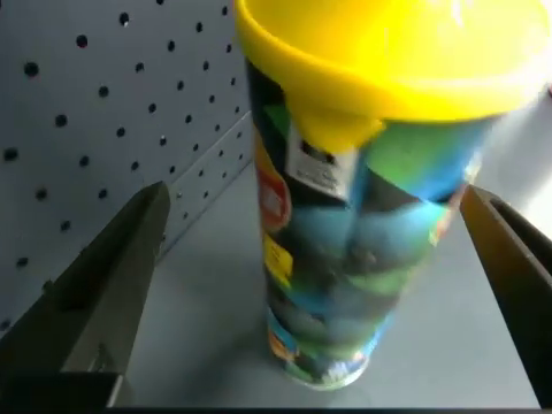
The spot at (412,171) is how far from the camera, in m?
0.083
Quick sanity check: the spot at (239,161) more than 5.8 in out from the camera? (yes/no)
yes
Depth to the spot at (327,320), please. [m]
0.145
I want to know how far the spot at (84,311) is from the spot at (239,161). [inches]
10.2
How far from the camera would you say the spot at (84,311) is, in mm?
79
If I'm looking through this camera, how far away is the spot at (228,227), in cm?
30.7
